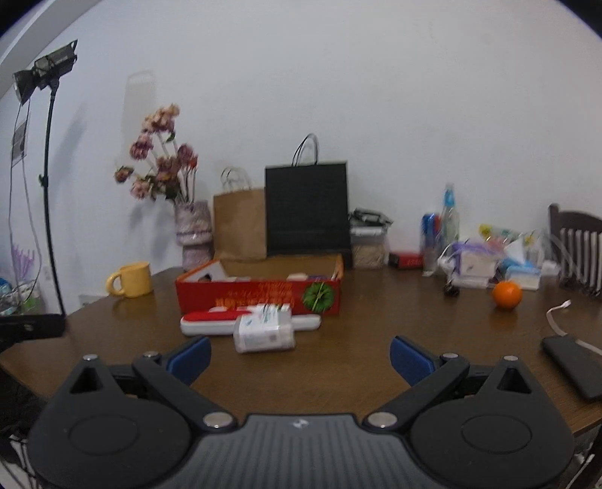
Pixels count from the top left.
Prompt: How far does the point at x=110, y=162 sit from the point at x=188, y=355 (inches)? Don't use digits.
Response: Fifty-three inches.

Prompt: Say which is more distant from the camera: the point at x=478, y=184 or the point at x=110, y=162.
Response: The point at x=110, y=162.

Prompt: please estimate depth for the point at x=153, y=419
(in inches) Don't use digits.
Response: Two inches.

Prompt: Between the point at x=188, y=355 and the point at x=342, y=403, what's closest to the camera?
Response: The point at x=188, y=355.

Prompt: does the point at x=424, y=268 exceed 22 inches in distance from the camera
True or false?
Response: True.

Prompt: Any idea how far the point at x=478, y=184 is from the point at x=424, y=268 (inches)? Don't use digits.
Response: Fifteen inches.

